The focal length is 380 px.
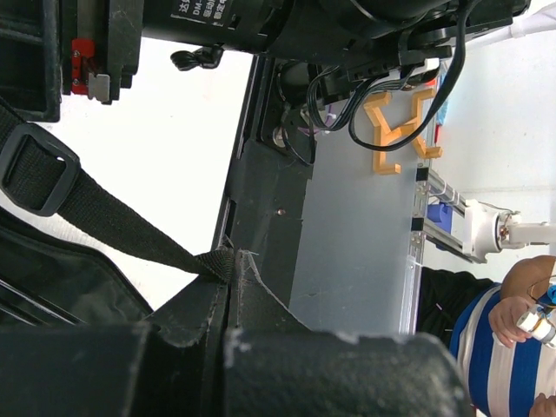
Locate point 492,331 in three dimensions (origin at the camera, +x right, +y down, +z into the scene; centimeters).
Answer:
(52.0, 30.0, 95.1)

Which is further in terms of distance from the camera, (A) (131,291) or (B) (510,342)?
(B) (510,342)

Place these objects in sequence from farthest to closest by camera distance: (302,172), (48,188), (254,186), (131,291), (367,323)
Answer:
(367,323)
(302,172)
(254,186)
(131,291)
(48,188)

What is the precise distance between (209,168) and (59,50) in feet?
1.103

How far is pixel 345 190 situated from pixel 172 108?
359mm

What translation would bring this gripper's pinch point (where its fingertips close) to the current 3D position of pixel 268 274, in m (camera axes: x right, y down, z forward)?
(0.003, 0.074, 0.376)

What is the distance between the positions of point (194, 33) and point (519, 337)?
99.5cm

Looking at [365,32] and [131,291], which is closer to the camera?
[365,32]

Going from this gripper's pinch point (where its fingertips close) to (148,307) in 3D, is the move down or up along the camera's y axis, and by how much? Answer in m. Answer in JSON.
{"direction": "down", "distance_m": 0.087}

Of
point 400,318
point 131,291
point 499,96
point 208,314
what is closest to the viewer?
point 208,314

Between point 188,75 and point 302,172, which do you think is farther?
point 302,172

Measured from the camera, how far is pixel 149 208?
39.4 centimetres

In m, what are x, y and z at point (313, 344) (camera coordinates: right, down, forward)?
(0.003, 0.012, 0.033)

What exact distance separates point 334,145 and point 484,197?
1.942 meters

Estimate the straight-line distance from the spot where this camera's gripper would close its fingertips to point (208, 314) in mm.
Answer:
67

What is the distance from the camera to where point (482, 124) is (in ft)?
7.841

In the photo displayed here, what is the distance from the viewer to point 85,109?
34.4cm

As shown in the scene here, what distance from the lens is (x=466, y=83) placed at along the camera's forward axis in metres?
2.514

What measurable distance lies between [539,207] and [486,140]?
0.486 metres

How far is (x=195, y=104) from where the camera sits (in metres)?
0.441

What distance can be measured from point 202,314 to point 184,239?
35.7 cm

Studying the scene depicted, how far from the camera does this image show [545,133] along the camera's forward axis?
2.213 m

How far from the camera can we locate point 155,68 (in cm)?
40.2

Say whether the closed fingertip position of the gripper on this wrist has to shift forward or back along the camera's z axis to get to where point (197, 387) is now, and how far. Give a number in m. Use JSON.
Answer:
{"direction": "back", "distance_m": 0.095}

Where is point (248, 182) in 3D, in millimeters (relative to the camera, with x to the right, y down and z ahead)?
(-40, -35, 503)

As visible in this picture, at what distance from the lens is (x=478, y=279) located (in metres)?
1.183

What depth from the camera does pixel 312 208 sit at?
23.72 inches
